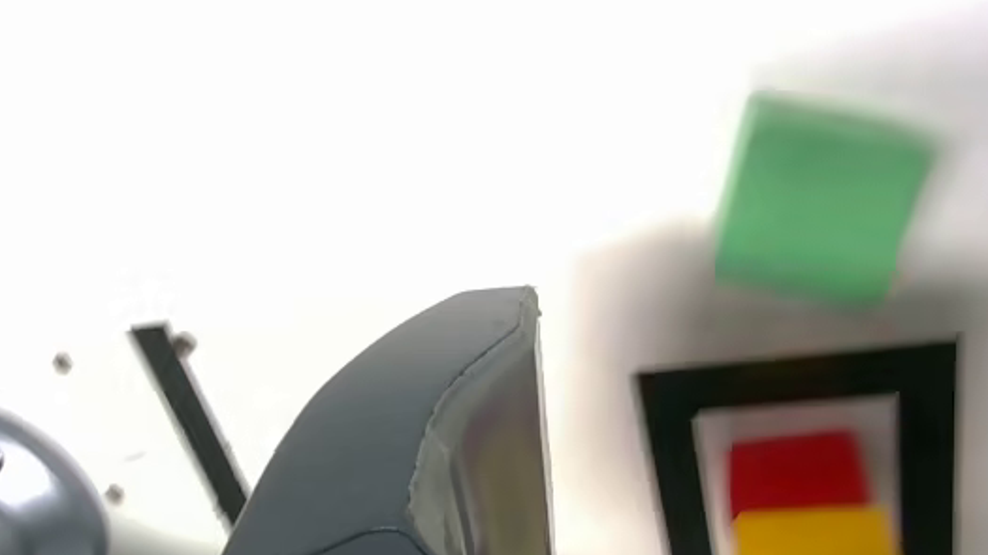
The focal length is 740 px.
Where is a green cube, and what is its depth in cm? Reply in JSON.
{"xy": [825, 198], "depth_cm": 16.5}
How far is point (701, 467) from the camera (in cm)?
25.4
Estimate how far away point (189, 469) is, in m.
0.31
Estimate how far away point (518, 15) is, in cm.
20.0
